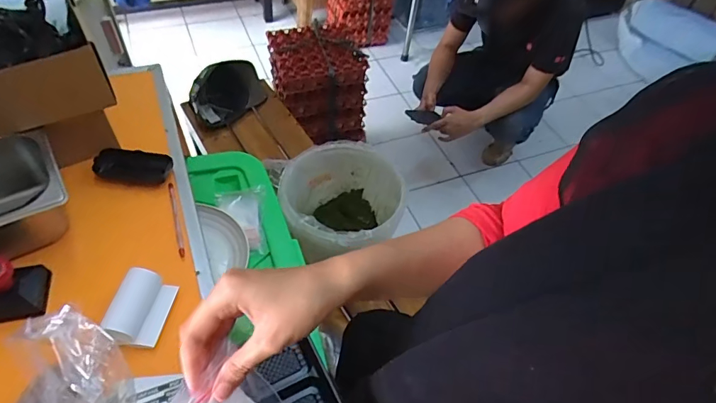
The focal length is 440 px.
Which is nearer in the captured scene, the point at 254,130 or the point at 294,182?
the point at 294,182

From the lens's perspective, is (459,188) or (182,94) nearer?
(459,188)

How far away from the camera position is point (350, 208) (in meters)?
1.09

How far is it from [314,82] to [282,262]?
0.82 meters

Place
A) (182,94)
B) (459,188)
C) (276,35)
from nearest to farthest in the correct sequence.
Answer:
(276,35) → (459,188) → (182,94)

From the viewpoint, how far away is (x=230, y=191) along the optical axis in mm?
879

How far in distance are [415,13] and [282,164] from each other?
5.690 ft

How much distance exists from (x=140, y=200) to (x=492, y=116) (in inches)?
48.94

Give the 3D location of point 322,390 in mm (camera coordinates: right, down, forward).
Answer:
(-49, 265, 616)

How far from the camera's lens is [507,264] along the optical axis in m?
0.29

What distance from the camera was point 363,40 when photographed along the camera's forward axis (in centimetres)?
257.2

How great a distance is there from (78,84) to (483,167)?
175.5cm

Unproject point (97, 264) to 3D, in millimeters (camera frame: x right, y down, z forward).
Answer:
(-394, 95, 664)

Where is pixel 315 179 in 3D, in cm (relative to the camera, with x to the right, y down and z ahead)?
(-10.0, -5.1, 102.8)

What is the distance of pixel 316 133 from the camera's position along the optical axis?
1.62m

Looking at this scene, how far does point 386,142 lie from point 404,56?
2.740ft

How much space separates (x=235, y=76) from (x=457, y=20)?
927mm

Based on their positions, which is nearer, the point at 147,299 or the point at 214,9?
the point at 147,299

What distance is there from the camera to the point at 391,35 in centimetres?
261.7

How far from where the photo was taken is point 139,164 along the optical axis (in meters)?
0.68

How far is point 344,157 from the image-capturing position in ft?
3.24

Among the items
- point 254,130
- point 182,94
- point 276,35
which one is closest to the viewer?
point 254,130

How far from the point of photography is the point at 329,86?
1.49 metres
